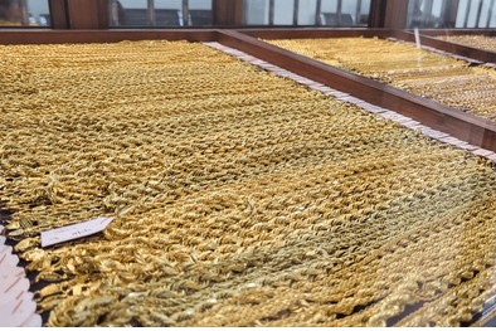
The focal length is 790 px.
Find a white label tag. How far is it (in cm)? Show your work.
Location: (74, 230)
Edge pixels: (40, 241), (112, 220)
Span in the image = √((112 − 40)² + (241 − 220)²) = 75 px
Real span ≈ 3.2 cm
Distance = focal length × real span ÷ span in the image = 790 × 3.2 ÷ 75 = 33.7 cm
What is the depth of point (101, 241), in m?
0.338
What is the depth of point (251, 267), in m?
0.328
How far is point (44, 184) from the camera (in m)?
0.382
